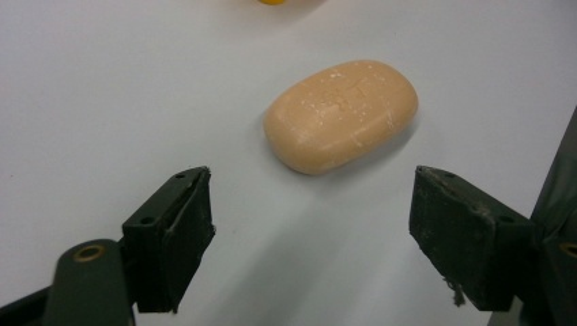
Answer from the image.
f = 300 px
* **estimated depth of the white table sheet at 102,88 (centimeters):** 18.8
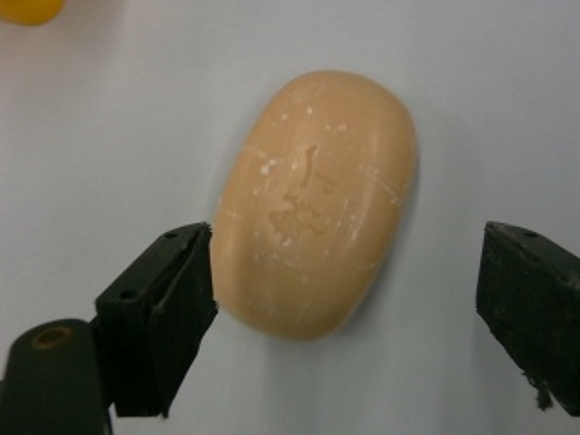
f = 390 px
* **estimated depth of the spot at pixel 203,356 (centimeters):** 14.6
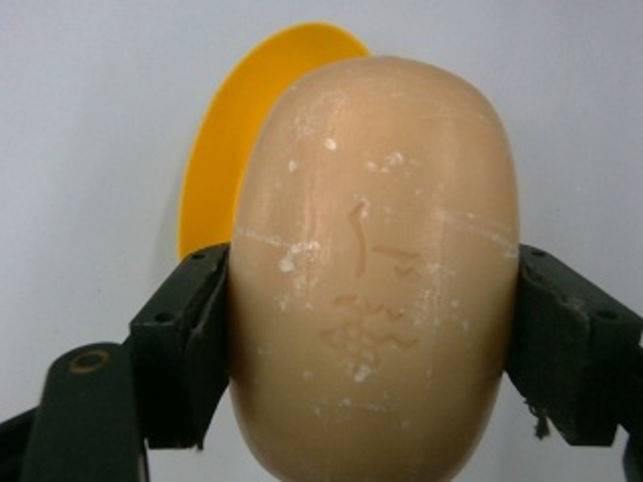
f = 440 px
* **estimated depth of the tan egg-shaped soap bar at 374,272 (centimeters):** 7.3
